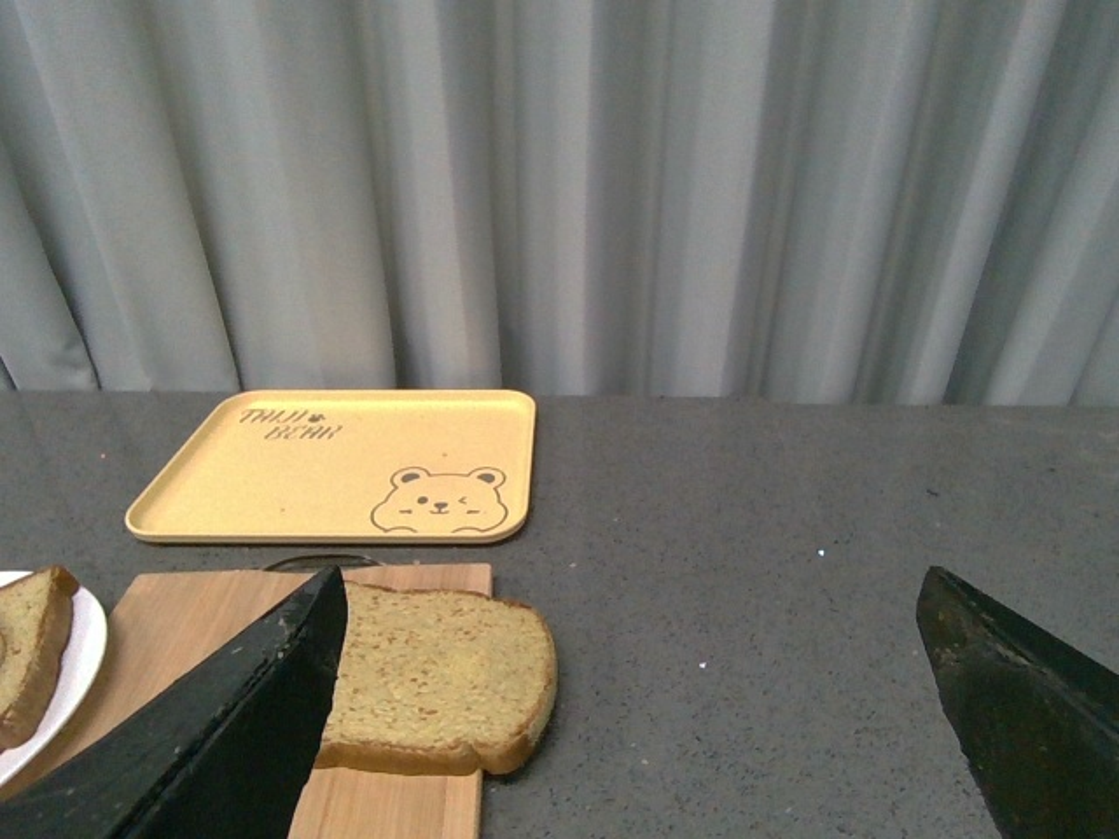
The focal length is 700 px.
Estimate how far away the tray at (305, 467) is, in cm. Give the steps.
True size ≈ 31.1 cm
Opposite edges: (166, 466), (530, 466)
Size in pixels = 530 − 166 = 364 px
Distance from the camera = focal length × true size ÷ size in pixels = 700 × 31.1 ÷ 364 = 59.8 cm
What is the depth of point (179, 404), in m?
0.711
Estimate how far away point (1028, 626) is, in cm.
8.4
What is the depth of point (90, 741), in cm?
35.7
